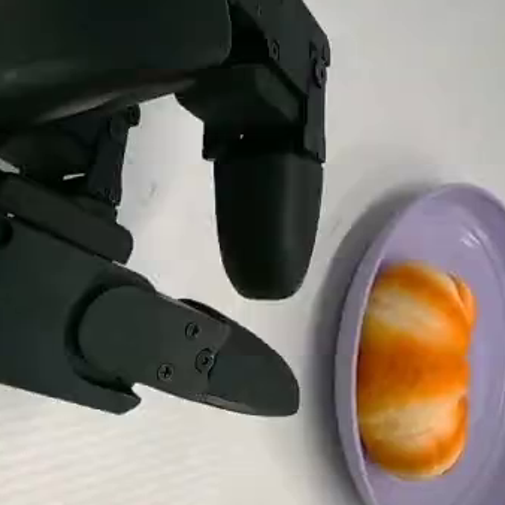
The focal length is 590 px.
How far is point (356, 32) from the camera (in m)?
0.312
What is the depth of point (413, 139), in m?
0.340
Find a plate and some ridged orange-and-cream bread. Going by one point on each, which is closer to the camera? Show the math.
Plate: at (456, 227), depth ≈ 34.4 cm
Ridged orange-and-cream bread: at (422, 310), depth ≈ 26.8 cm
Compare the depths: 26.8 < 34.4
Closer: ridged orange-and-cream bread
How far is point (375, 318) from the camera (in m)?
0.271
